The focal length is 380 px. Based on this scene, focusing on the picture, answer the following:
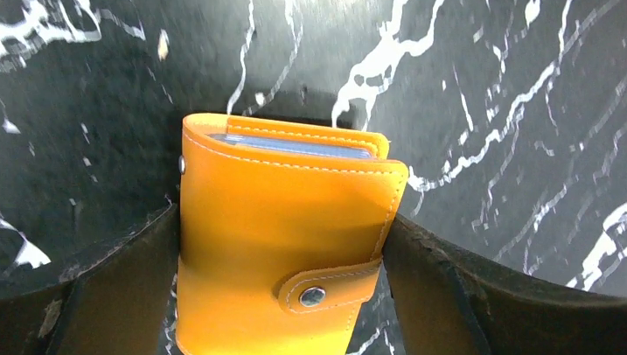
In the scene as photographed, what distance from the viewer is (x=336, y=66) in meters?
0.14

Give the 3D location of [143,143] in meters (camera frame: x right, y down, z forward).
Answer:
(-0.061, -0.012, 0.130)

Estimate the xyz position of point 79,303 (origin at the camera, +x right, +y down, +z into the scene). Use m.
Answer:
(-0.047, 0.025, 0.072)

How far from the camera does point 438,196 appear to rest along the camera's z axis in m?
0.18

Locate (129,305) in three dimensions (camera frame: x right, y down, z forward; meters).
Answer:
(-0.048, 0.034, 0.096)

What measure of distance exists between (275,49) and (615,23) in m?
0.14

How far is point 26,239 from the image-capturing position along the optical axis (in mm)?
133

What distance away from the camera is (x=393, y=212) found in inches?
5.06

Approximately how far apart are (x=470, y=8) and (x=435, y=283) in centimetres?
10.5

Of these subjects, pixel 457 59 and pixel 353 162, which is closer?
pixel 353 162

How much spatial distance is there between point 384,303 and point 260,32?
0.500 feet

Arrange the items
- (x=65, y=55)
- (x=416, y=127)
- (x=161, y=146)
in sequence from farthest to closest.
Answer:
(x=416, y=127), (x=161, y=146), (x=65, y=55)

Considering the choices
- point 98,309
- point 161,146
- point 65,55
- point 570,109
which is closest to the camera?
point 98,309

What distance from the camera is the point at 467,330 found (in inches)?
3.17

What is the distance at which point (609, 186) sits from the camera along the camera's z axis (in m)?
0.21

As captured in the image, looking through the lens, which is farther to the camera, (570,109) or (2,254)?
(570,109)

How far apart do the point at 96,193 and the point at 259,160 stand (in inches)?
2.73

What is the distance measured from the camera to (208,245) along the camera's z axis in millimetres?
124

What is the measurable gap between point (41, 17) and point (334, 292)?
0.13 metres

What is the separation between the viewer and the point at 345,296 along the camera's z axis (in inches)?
5.43

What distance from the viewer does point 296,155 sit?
0.11 metres

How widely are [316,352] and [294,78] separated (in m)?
0.10

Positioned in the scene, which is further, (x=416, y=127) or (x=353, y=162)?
(x=416, y=127)
